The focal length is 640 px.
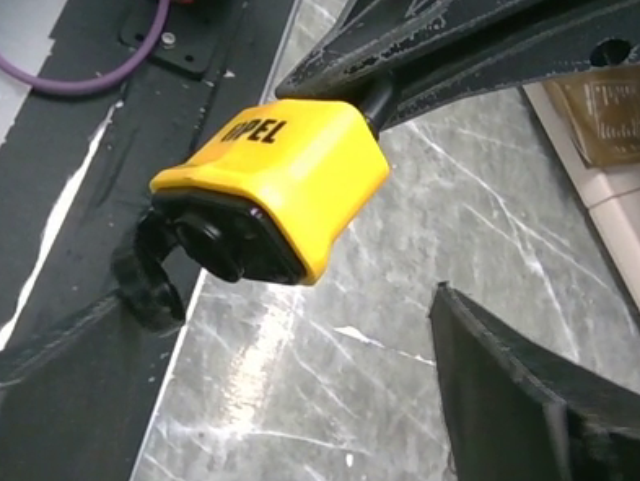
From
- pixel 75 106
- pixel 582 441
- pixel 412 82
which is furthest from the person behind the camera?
pixel 75 106

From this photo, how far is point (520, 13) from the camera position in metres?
0.156

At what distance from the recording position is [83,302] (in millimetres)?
411

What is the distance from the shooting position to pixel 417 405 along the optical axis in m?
0.471

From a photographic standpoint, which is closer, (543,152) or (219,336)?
(219,336)

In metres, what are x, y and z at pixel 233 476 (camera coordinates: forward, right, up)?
(0.410, -0.055, -0.151)

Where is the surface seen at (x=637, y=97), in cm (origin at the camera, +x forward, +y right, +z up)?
(59.9, 29.7, 13.4)

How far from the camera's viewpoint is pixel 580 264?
1.866 feet

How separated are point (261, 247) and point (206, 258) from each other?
0.018 m

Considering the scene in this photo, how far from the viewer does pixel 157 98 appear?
1.563 feet

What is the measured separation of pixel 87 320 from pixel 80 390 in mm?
15

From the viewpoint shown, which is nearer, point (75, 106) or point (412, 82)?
point (412, 82)

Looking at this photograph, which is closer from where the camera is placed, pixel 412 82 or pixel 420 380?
pixel 412 82

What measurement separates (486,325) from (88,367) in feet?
0.232

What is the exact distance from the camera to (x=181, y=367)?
0.422m

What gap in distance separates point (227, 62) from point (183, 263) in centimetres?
17.5

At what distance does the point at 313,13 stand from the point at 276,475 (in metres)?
0.380

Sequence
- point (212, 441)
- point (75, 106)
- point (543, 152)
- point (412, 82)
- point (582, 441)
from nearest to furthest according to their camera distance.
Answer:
1. point (582, 441)
2. point (412, 82)
3. point (212, 441)
4. point (75, 106)
5. point (543, 152)

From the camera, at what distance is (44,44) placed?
45.6 centimetres

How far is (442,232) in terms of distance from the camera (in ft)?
1.736

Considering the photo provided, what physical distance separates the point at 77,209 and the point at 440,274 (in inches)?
10.95

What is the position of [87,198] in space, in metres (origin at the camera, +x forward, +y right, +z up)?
(0.432, -0.159, 0.029)

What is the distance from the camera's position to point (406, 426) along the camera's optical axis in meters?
0.462
